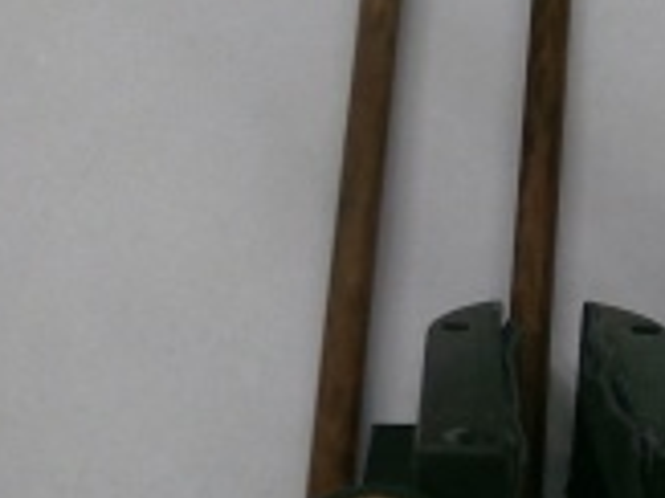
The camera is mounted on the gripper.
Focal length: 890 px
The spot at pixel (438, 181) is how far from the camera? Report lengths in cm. 12.2 centimeters.
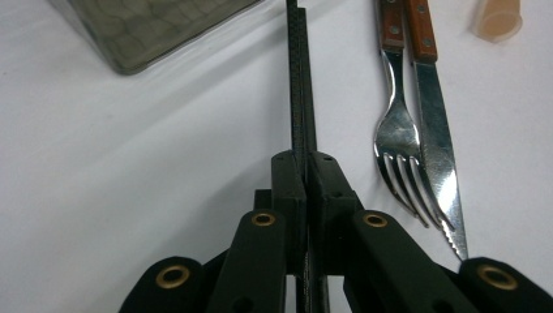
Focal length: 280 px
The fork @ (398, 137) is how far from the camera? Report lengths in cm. 14.1 centimeters.
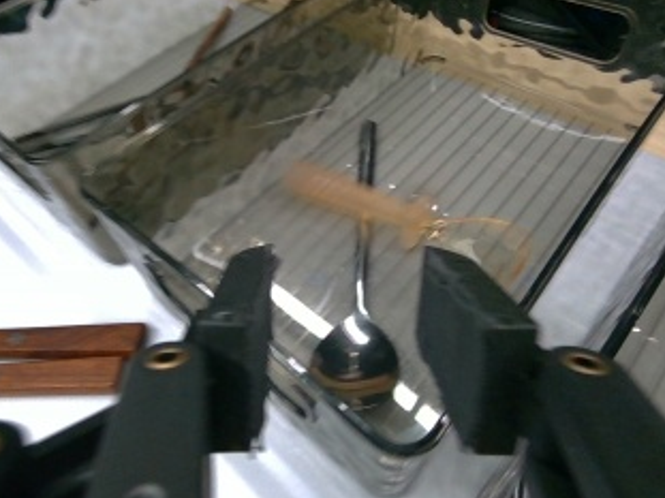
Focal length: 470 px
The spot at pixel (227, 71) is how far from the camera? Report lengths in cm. 22.3 centimeters.
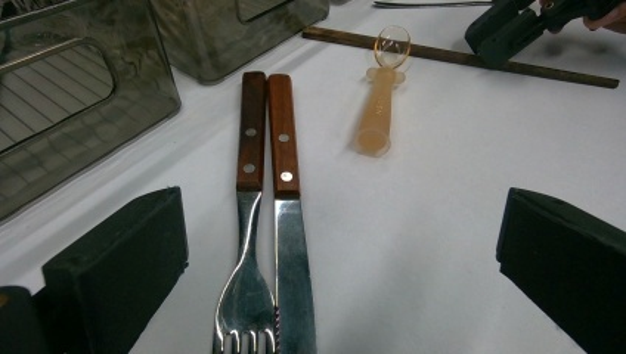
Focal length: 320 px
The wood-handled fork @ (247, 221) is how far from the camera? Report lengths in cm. 15.2 centimeters.
